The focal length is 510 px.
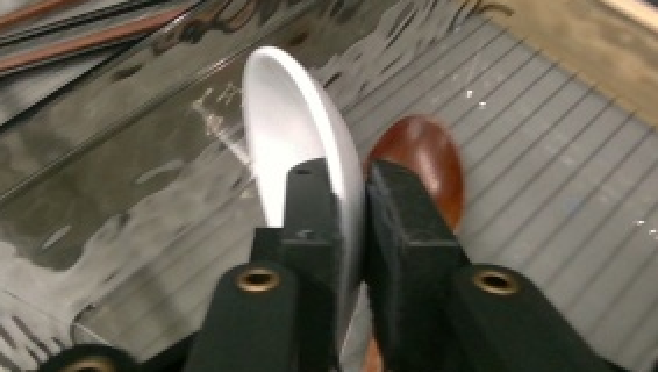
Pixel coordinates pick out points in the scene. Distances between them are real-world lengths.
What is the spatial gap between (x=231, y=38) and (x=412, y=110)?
0.10 m

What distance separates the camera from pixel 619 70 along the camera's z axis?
23.5 centimetres

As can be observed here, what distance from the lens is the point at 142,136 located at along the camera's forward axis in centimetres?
15.6

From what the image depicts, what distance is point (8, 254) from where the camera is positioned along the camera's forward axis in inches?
5.51

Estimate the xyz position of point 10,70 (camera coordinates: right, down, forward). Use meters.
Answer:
(-0.160, -0.058, 0.240)

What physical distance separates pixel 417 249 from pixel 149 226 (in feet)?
0.45

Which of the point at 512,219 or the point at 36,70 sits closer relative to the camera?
the point at 512,219

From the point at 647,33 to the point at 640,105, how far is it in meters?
0.03

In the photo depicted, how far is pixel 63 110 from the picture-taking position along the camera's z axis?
0.484 feet

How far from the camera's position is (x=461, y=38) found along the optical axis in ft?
0.84

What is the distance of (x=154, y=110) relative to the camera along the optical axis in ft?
0.50

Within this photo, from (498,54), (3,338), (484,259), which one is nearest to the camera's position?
(3,338)

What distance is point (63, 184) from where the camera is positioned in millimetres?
143

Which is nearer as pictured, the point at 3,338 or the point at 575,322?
the point at 3,338

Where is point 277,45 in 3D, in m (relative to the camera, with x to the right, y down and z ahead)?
(-0.018, -0.050, 0.176)

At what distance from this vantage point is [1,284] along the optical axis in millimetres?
136

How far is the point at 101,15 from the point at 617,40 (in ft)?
0.83

